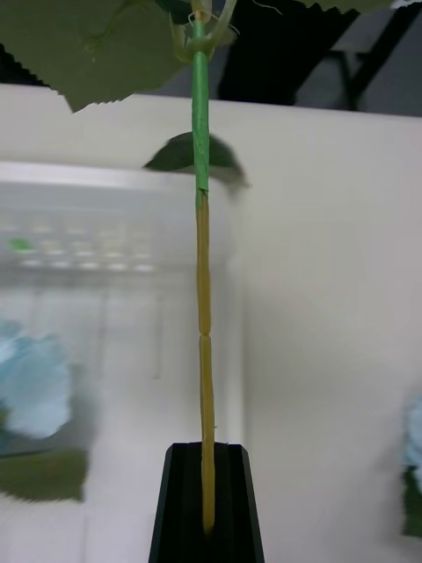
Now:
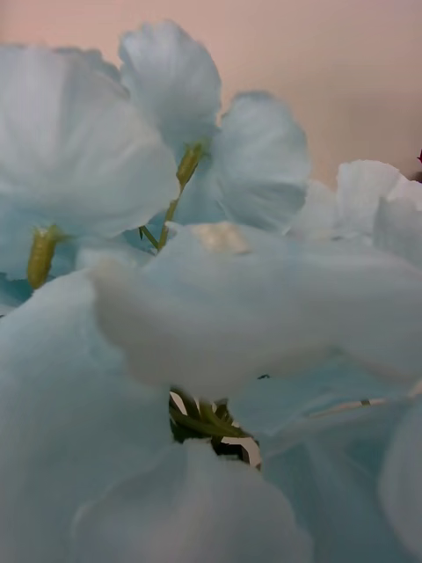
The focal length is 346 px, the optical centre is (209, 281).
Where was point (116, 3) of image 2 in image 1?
[303, 215]
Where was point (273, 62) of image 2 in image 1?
[400, 254]
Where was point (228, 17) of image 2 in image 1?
[370, 226]
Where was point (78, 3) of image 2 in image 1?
[280, 214]
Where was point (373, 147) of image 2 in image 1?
out of view
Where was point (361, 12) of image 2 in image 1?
out of view
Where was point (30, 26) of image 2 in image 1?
[251, 227]
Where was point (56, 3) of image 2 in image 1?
[266, 213]
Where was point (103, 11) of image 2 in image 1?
[296, 220]
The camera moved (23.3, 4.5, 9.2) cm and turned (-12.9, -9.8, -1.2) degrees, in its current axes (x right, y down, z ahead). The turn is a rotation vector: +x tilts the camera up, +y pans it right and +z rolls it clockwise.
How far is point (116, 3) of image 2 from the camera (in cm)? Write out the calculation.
In image 1: (303, 215)
Lens distortion: too large to triangulate
Estimated depth ≈ 23.9 cm
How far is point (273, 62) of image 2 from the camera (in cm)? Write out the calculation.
In image 1: (400, 254)
Lens distortion: small
With the camera's turn undone = (400, 254) rotated by (12.9, 9.8, 1.2) degrees = (500, 169)
Parallax in x = 500 - 273 = 227 px
Pixels from centre = 500 - 209 = 291 px
Depth = (focal length × move right - pixels from centre × move ahead) / parallax = (346 × 23.3 - 291 × 9.2) / 227 = (8061.8 - 2677.2) / 227 = 5384.6 / 227 = 23.7 cm
